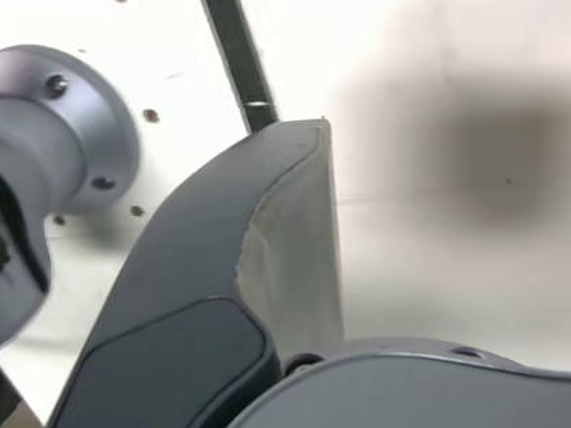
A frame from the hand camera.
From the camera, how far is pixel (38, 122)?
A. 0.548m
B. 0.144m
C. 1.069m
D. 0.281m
D
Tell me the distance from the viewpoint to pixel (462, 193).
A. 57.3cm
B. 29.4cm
B
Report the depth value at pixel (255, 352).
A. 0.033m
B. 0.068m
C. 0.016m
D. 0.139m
B
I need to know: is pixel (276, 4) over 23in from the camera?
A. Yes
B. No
B
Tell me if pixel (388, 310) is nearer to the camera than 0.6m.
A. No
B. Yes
B
